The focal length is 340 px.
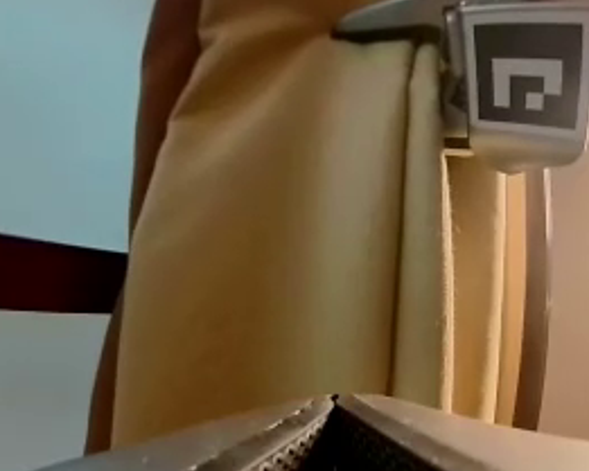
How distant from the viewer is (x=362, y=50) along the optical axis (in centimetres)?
19.4

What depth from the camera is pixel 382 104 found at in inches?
6.90

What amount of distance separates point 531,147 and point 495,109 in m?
0.02

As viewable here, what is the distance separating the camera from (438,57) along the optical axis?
0.18 metres

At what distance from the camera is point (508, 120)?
130 millimetres

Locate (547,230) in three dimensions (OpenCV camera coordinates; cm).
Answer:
(58.4, -0.8, 66.5)

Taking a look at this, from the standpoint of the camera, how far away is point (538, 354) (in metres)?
0.64

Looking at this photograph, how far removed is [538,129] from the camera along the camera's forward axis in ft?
0.41

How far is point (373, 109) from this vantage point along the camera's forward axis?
6.88 inches

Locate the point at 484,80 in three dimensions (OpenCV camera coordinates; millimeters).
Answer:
(80, -68, 125)

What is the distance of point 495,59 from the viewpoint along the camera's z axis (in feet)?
0.39

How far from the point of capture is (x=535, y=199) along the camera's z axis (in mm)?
693

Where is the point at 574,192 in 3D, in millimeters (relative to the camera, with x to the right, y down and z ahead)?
(722, -110, 709)
